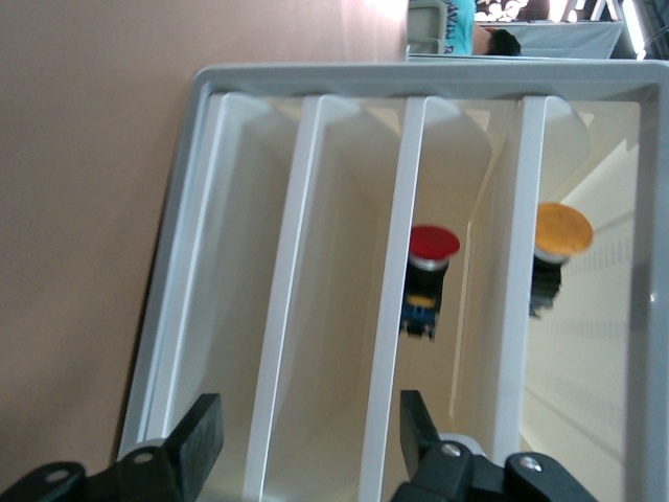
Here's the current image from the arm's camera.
Let me know the depth of the spot at 230,315.
30.7 centimeters.
How far is the spot at 285,274 from me, looking through this camera?
24.9 centimeters.
Please compute the straight-line distance between the spot at 230,315 and the spot at 285,274.
8.4 centimeters.
the depth at the spot at 603,445?
22.6 centimeters.
What's the as-the-crow-flies distance from the spot at 396,414 to the spot at 102,221?
20.9 centimeters.
